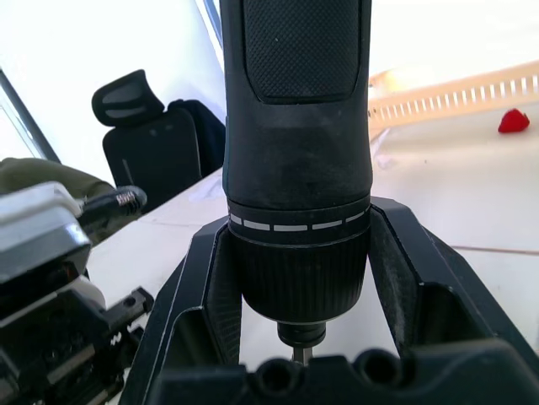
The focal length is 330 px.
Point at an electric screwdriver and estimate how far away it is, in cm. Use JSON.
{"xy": [298, 172], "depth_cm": 7.0}
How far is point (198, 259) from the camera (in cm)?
7.3
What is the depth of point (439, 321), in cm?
6.1
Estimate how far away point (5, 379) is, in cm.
10.8
